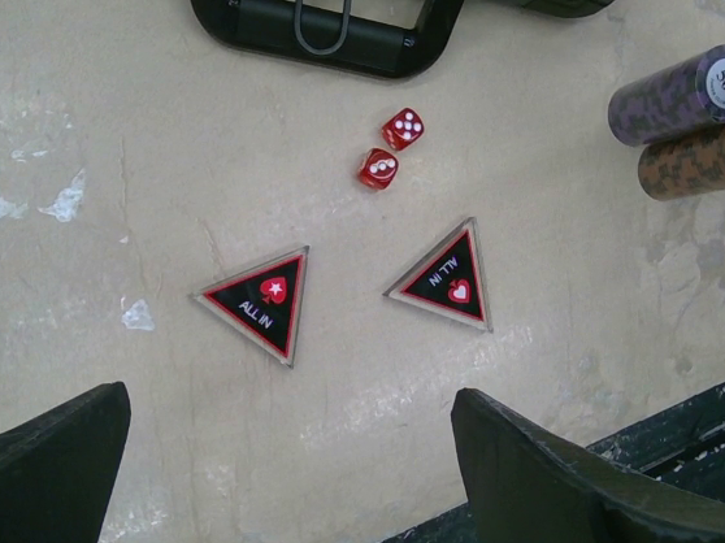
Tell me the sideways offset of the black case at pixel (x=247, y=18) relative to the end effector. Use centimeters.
left: 3 cm
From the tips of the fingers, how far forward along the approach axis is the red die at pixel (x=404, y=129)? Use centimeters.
20 cm
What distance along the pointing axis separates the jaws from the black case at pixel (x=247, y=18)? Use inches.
9 in
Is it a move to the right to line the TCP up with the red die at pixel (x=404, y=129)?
yes
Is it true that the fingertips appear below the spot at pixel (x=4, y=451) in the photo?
no
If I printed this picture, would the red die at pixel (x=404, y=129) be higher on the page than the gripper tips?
yes
